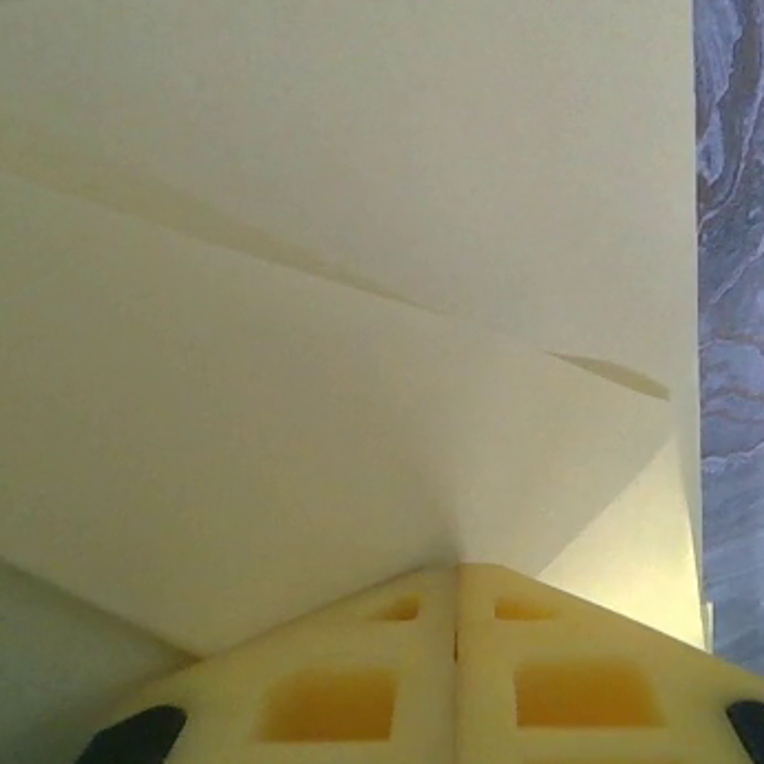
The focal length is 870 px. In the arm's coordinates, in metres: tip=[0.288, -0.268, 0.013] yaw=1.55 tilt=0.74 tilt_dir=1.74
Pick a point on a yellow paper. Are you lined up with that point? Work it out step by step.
Yellow paper: pixel (206, 436)
Where the gripper would land, going straight down: (445, 613)
Offset right in the image ≈ -0.026 m
Offset up in the image ≈ 0.030 m
Image right, in the arm's axes = (cos(yaw), sin(yaw)) = (cos(1.55), sin(1.55)) = (0.021, 1.000)
Image up, in the arm's axes = (-sin(yaw), cos(yaw)) = (-1.000, 0.021)
Move = offset right · image right + offset up · image up = -0.026 · (0.021, 1.000) + 0.030 · (-1.000, 0.021) = (-0.031, -0.025) m
Target = tip + move = (0.288, -0.268) + (-0.031, -0.025) = (0.257, -0.293) m
Distance to move = √((-0.031)² + (-0.025)²) = 0.040 m
Lined up (within 0.02 m)? 0.040 ≥ 0.02, so no
